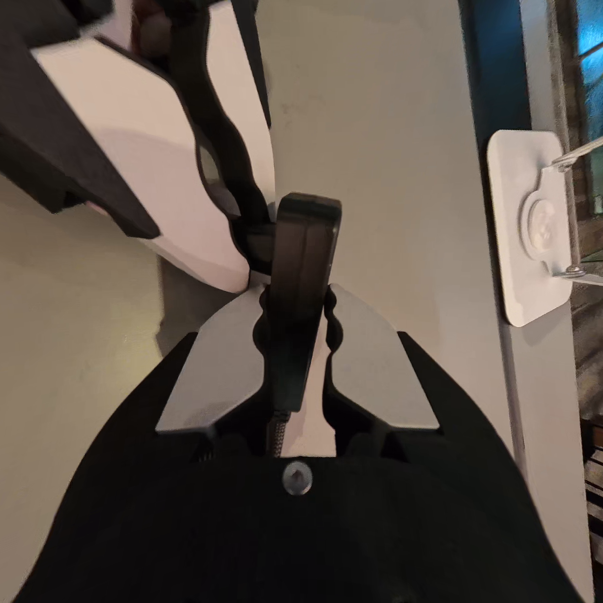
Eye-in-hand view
Input: Need depth of the spot at (522, 241) from the camera.
Options: 30 cm | 46 cm | 70 cm
Output: 30 cm
Input: Straight-line distance, the spot at (341, 256) to the spot at (522, 241)?
Options: 6 cm | 12 cm | 3 cm | 25 cm
Output: 25 cm
Input: Which is farther away in this picture, the spot at (600, 236) or the spot at (369, 195)?
Options: the spot at (369, 195) | the spot at (600, 236)
Output: the spot at (600, 236)
Input: Check: the spot at (443, 538) nearer than 10 cm to camera?
Options: No | Yes
Output: Yes
Input: The spot at (341, 256) is how far from the camera?
Options: 29 cm | 40 cm | 20 cm
Output: 20 cm
